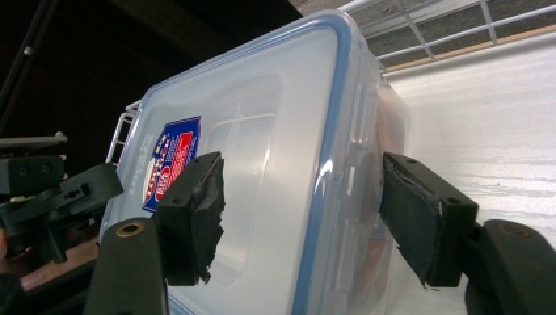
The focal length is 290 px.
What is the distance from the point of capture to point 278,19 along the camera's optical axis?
4.332ft

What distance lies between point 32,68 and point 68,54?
0.131 meters

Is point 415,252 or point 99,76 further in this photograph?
point 99,76

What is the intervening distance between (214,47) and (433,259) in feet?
4.981

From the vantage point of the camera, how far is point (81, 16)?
1060 millimetres

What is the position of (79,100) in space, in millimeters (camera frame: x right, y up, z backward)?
(-720, 206, -1028)

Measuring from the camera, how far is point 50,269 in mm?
219

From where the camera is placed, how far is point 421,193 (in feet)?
0.253

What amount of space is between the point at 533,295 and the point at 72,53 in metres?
1.318

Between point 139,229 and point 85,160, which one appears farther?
point 85,160

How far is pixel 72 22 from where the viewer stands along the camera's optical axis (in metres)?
1.034

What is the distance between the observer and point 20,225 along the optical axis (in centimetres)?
18.1

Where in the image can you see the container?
[262, 118]

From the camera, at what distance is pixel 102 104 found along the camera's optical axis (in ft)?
3.573

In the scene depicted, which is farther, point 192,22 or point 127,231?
point 192,22

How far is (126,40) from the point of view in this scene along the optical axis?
118.6cm

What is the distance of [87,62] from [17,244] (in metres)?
1.087

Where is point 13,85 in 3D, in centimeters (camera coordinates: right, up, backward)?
(-80.6, 21.8, -86.6)
